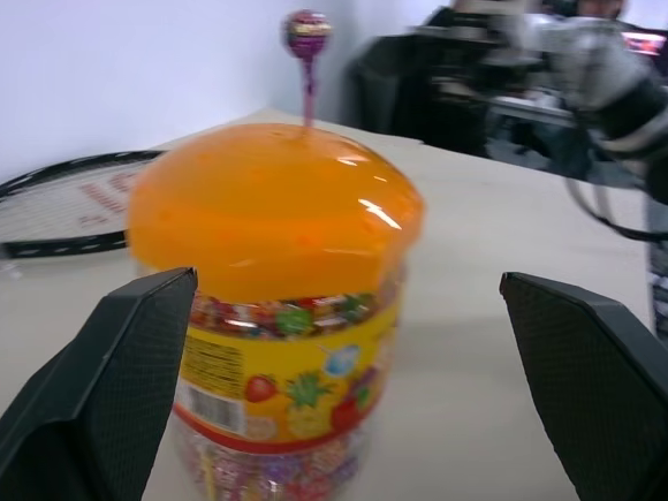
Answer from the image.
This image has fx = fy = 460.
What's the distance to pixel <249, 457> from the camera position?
I'd say 8.5 inches.
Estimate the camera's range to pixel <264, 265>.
6.1 inches, roughly.
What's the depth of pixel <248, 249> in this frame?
Depth: 6.0 inches.
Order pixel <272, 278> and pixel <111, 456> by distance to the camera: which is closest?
That's pixel <111, 456>.
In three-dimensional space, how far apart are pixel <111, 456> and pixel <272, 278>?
They're about 3.8 inches apart.
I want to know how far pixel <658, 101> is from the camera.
Maybe 14.0 inches.
